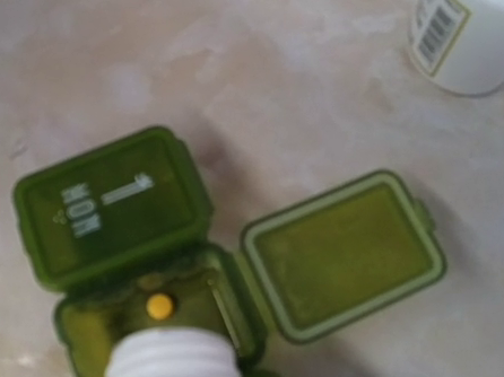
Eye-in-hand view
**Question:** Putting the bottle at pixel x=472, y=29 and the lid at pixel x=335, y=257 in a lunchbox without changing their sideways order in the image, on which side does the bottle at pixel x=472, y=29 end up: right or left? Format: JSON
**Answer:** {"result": "right"}

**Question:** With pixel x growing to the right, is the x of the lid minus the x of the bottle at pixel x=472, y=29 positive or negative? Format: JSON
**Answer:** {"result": "negative"}

